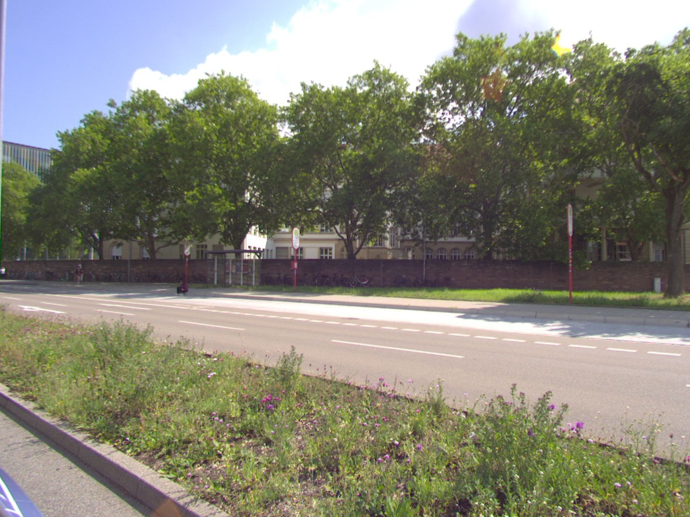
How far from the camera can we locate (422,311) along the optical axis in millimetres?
17186

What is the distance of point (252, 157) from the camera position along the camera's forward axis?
33.5 m

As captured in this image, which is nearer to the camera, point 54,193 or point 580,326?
point 580,326

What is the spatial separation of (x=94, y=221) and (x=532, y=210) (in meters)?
40.0

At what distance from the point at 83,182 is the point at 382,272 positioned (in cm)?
2496

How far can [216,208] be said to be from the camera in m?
34.5

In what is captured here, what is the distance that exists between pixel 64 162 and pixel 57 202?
7267 mm

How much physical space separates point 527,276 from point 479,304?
19.1 m

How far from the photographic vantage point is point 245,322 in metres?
13.8

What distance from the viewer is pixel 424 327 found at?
1309 centimetres

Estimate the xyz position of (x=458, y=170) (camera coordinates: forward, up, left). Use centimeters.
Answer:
(3129, 586, -778)

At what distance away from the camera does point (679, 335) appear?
10.4 metres

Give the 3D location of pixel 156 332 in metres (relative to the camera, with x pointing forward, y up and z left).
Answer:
(10.71, -1.61, 4.21)

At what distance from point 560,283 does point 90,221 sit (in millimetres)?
41149

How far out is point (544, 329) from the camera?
1214 centimetres

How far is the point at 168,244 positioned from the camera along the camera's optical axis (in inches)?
2249

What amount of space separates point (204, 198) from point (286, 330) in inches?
1000

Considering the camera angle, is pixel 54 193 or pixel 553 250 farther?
pixel 54 193

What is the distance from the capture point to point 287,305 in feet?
69.6

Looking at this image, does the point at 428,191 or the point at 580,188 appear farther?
the point at 580,188

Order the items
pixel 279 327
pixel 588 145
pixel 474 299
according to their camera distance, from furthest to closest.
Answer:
1. pixel 588 145
2. pixel 474 299
3. pixel 279 327

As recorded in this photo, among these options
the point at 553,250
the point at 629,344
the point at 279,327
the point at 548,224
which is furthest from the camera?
the point at 553,250

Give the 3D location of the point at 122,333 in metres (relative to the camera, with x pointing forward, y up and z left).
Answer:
(10.60, -1.61, 4.89)
